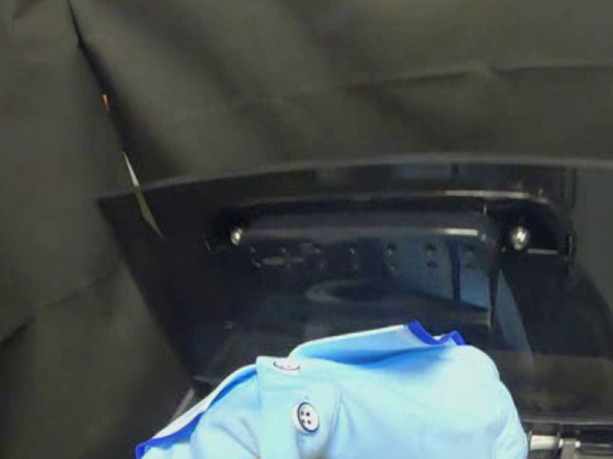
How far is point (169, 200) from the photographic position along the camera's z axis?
0.270 meters

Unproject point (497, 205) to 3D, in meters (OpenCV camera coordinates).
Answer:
(0.088, -0.015, 0.204)

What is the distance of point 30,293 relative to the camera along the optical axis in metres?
0.596

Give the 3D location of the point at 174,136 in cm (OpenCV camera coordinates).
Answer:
(-21.3, -17.7, 72.8)

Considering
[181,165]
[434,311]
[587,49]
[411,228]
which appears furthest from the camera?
[181,165]

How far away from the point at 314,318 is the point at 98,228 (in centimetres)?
51.3

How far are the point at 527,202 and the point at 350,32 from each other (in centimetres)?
56.1

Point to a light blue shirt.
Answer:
(375, 416)

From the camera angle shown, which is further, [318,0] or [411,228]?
[318,0]

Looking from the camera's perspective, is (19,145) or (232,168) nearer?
(19,145)

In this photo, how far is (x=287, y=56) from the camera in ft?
2.219

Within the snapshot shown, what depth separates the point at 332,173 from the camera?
8.87 inches

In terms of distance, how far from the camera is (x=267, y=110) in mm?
719

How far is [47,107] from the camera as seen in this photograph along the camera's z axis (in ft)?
1.972

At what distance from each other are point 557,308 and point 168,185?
0.231m

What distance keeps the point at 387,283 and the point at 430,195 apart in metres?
0.064

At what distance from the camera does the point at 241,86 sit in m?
0.700

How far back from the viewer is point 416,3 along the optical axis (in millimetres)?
612
